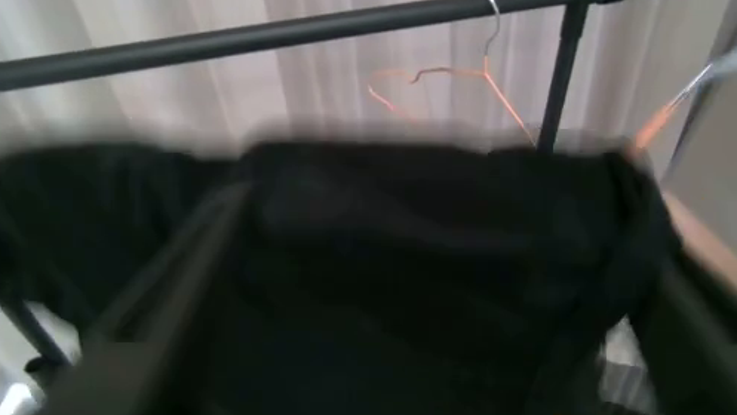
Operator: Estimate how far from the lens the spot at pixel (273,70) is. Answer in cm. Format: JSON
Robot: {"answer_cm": 103.0}
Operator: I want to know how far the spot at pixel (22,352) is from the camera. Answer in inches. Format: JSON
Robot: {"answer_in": 51.3}
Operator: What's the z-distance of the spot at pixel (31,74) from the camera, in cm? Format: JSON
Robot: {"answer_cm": 37.4}
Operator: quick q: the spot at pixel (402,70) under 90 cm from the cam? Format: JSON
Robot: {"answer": false}
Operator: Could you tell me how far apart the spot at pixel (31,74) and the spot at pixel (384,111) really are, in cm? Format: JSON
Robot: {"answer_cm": 86.7}
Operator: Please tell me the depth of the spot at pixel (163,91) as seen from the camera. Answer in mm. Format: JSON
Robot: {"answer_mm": 987}
